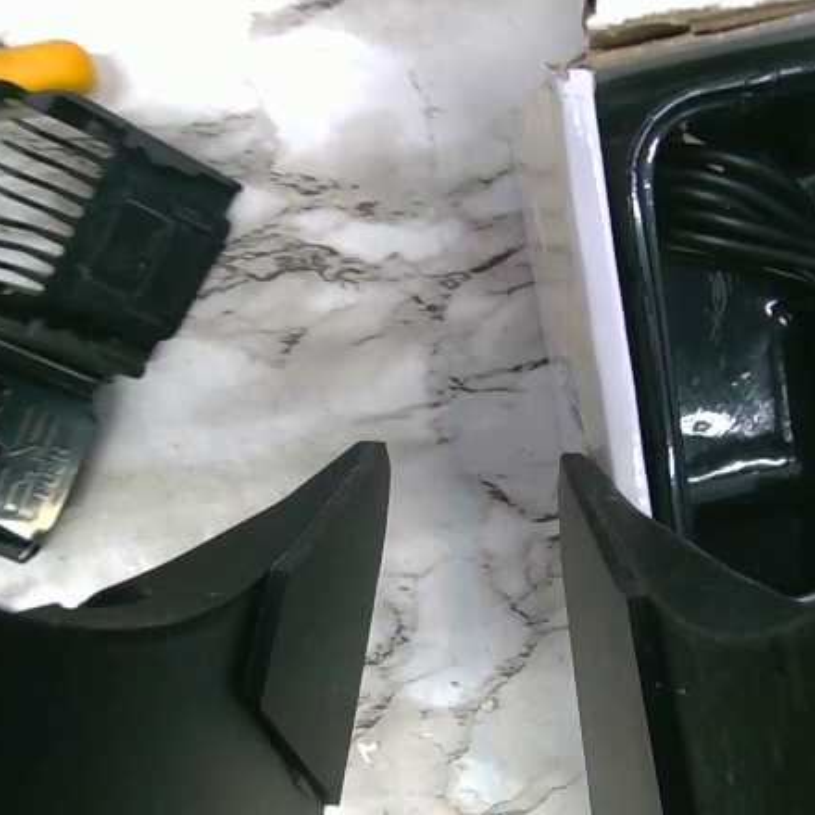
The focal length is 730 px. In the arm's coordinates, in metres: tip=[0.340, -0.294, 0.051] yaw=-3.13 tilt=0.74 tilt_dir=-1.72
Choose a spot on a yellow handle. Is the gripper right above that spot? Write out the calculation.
Yellow handle: at (58, 63)
Spot straight below the gripper: (453, 434)
Error right in the image ~ -0.080 m
Error up in the image ~ 0.082 m
Image right, in the arm's axes = (cos(yaw), sin(yaw)) = (cos(-3.13), sin(-3.13)) = (-1.000, -0.012)
Image up, in the arm's axes = (-sin(yaw), cos(yaw)) = (0.012, -1.000)
Move = error right * image right + error up * image up = -0.080 * (-1.000, -0.012) + 0.082 * (0.012, -1.000) = (0.081, -0.081) m
Goal = tip + move = (0.340, -0.294) + (0.081, -0.081) = (0.421, -0.375) m
Length of the move = sqrt(0.081**2 + (-0.081)**2) = 0.115 m
Lined up (within 0.02 m)? 0.115 >= 0.02, so no
